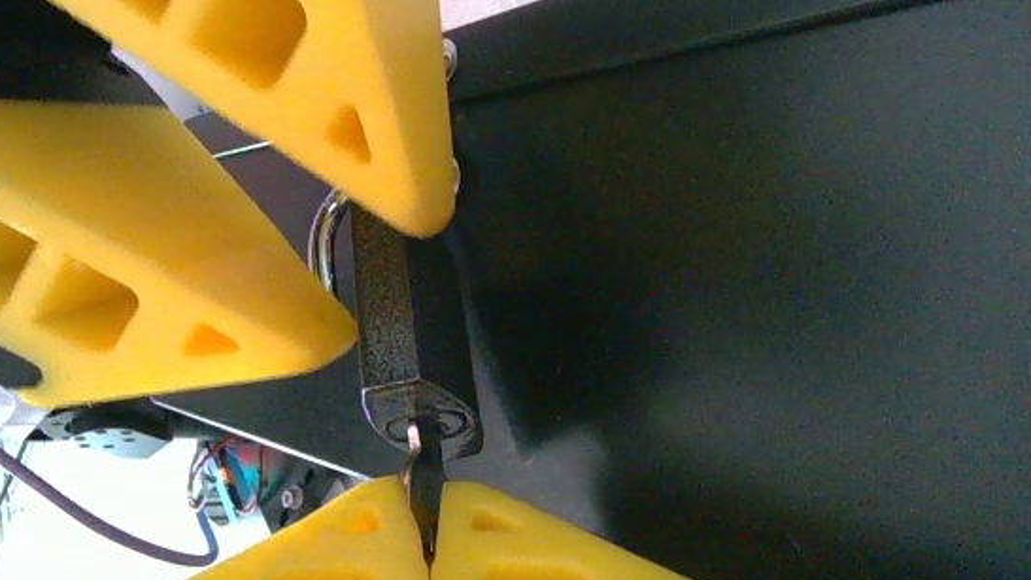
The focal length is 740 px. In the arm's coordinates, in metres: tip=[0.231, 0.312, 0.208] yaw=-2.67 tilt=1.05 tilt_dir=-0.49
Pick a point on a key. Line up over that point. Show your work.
Key: at (425, 478)
Where the gripper would land: (893, 504)
Offset right in the picture ~ 0.005 m, ignoring height (the point only appears left of the landing spot because of the viewpoint)
Offset up in the picture ~ 0.005 m
Picture right, in the arm's axes = (cos(yaw), sin(yaw)) = (cos(-2.67), sin(-2.67)) = (-0.891, -0.454)
Picture up, in the arm's axes = (-sin(yaw), cos(yaw)) = (0.454, -0.891)
Move = offset right * picture right + offset up * picture up = 0.005 * (-0.891, -0.454) + 0.005 * (0.454, -0.891) = (-0.002, -0.007) m
Target = tip + move = (0.231, 0.312) + (-0.002, -0.007) = (0.229, 0.305) m
Length of the move = sqrt((-0.002)**2 + (-0.007)**2) = 0.007 m
Lined up before moving (within 0.02 m)? 0.007 < 0.02, so yes
